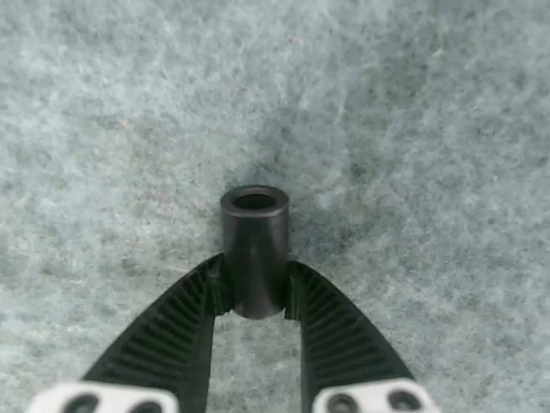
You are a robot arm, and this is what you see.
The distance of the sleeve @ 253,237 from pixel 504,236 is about 8 centimeters.
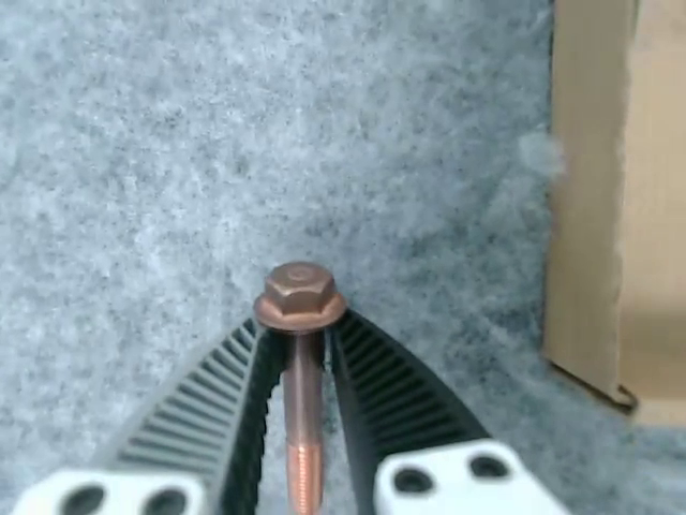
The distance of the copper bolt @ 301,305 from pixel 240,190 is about 5 centimeters.
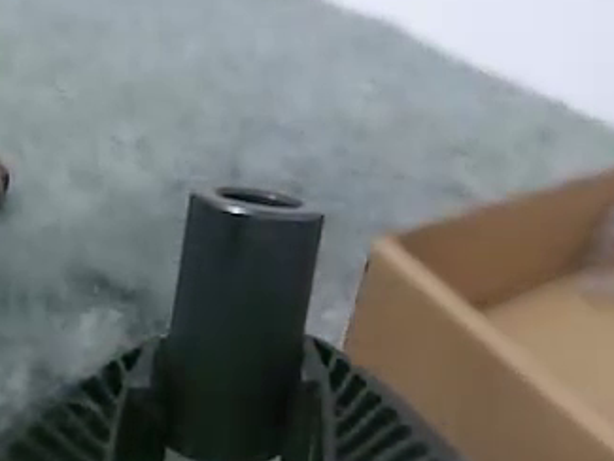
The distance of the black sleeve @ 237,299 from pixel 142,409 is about 2 centimeters.
